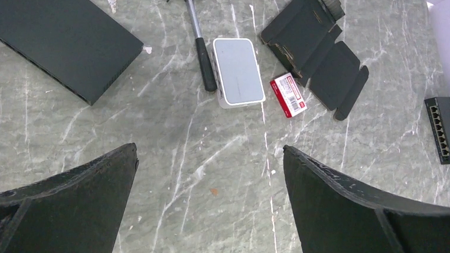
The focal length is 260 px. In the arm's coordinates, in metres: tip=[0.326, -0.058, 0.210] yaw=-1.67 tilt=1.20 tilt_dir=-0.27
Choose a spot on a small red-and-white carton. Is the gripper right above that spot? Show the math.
Small red-and-white carton: at (283, 84)
Where the gripper would land: (149, 172)
Offset right in the image ≈ 0.200 m
Offset up in the image ≈ 0.151 m
Image right, in the arm's axes = (cos(yaw), sin(yaw)) = (cos(-1.67), sin(-1.67)) = (-0.099, -0.995)
Image up, in the arm's axes = (-sin(yaw), cos(yaw)) = (0.995, -0.099)
Move = offset right × image right + offset up × image up = 0.200 × (-0.099, -0.995) + 0.151 × (0.995, -0.099) = (0.130, -0.214) m
Target = tip + move = (0.326, -0.058) + (0.130, -0.214) = (0.456, -0.272) m
Length of the move = √(0.130² + (-0.214)²) = 0.250 m
Lined up (within 0.02 m)? 0.250 ≥ 0.02, so no
